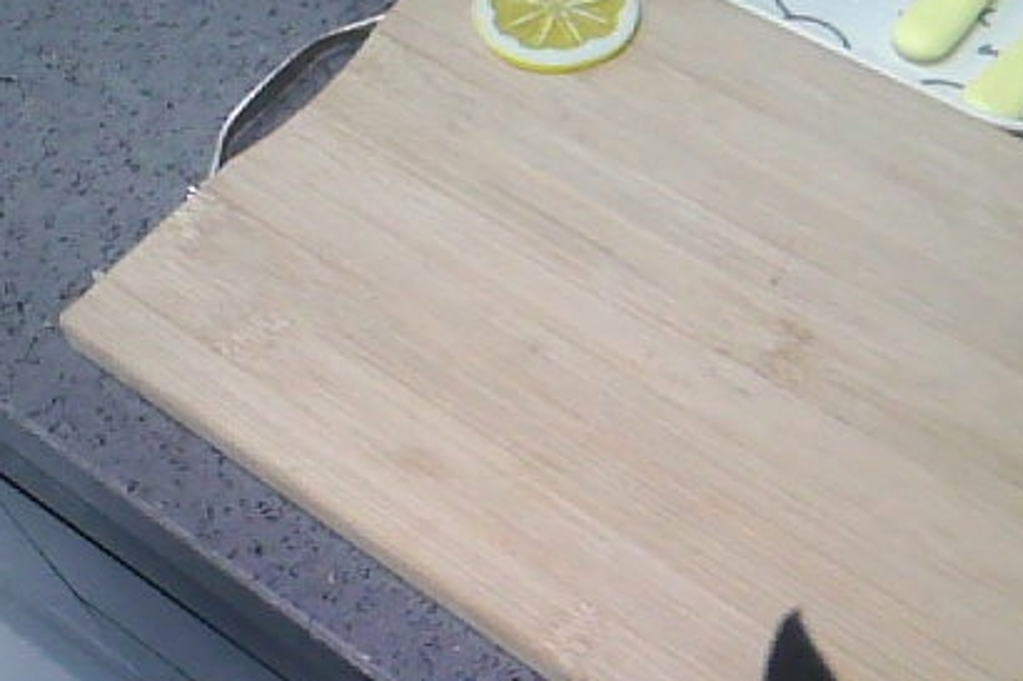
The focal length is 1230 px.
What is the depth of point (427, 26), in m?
0.435
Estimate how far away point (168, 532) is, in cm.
36.2
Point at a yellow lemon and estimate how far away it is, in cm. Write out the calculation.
Pixel: (555, 11)
Edges: (472, 12), (637, 12)
Size in the image = 637 - 472 = 165 px
True size ≈ 5.8 cm
Depth = focal length × true size / size in the image = 1230 × 5.8 / 165 = 43.2 cm
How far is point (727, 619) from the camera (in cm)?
32.7
